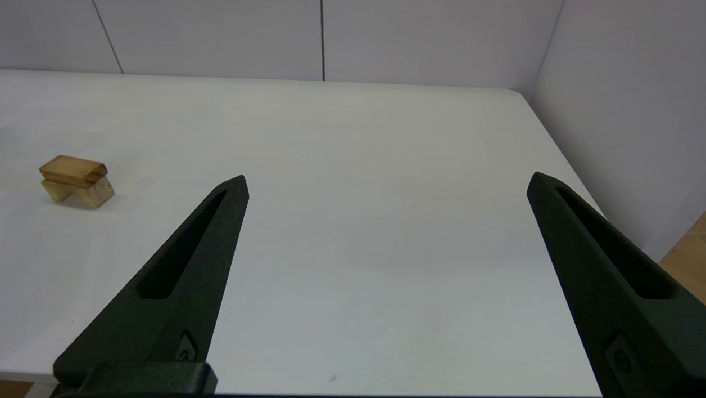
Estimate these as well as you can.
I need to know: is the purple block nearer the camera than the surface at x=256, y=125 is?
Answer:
No purple block in this image.
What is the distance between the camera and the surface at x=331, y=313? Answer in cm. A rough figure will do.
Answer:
29
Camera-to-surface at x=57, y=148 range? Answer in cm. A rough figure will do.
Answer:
47
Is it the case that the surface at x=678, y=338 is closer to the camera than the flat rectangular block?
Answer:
Yes.
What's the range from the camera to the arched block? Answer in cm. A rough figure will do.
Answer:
36
